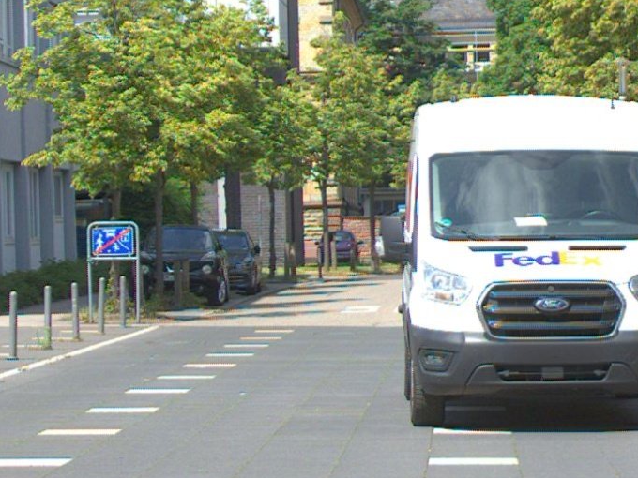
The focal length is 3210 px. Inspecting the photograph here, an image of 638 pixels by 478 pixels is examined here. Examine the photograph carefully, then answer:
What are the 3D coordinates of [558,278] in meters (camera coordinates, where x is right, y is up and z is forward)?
(1.68, -0.28, 22.53)

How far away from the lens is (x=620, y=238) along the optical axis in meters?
23.0

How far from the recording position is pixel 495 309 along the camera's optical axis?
2260cm

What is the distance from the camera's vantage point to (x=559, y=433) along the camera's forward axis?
2215cm

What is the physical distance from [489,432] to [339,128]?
178ft

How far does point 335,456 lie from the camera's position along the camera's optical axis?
20249 millimetres

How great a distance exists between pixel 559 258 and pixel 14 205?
164 feet

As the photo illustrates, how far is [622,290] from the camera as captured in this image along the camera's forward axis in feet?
73.6

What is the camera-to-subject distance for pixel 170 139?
51.2 m

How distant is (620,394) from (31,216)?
175 ft

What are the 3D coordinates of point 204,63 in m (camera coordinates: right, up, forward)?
(-1.85, 2.82, 51.87)

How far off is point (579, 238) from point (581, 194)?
1796 mm

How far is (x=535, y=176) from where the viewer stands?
81.5ft

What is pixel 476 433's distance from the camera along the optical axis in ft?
72.4

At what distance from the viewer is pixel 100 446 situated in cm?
2107

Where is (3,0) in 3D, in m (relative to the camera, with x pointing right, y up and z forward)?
(-6.91, 5.19, 70.64)
